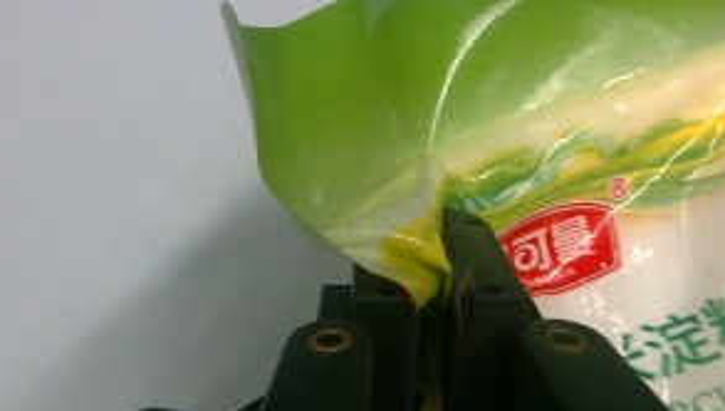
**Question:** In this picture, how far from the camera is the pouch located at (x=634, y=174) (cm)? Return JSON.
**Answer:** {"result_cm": 10.1}

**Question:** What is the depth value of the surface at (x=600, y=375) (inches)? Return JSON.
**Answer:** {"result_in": 2.5}

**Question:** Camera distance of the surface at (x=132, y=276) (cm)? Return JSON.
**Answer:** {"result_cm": 17.6}

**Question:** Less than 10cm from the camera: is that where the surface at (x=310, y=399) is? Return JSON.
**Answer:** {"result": true}

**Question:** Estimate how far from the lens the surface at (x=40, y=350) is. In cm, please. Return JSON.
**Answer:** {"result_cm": 16.5}

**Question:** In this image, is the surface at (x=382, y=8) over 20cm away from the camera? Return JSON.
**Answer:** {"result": false}

